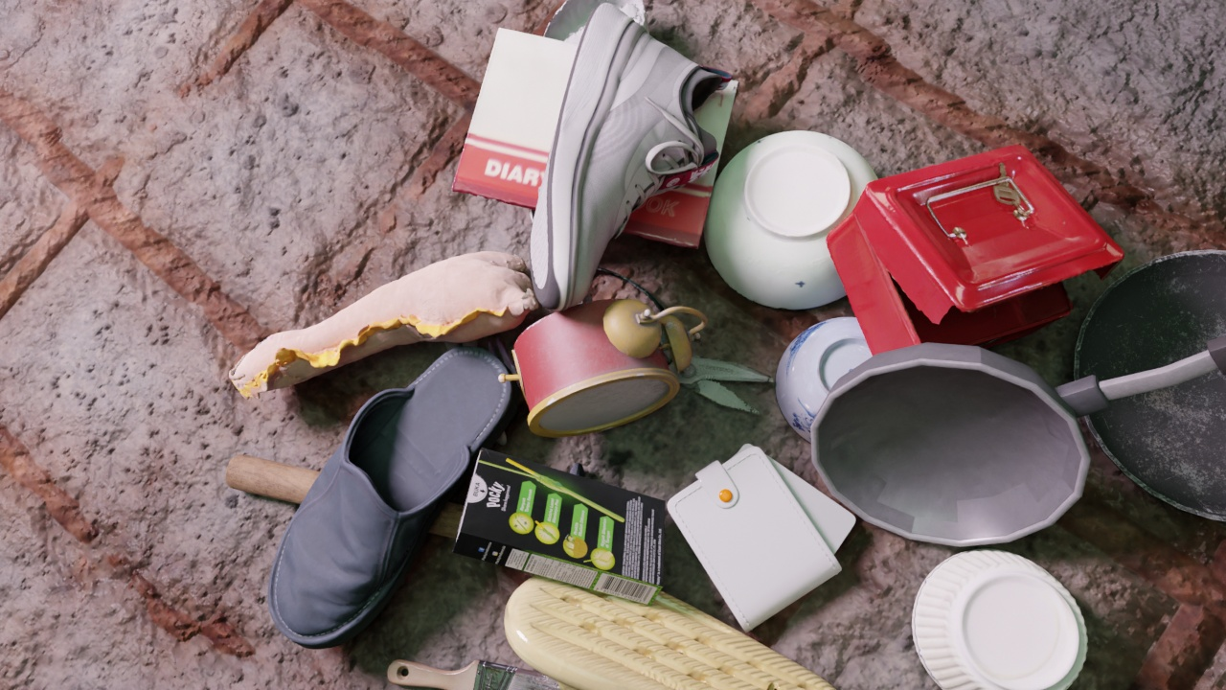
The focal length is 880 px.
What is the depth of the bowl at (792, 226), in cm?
72.0
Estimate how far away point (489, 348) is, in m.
0.728
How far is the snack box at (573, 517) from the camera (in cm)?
64.5
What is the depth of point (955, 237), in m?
0.593
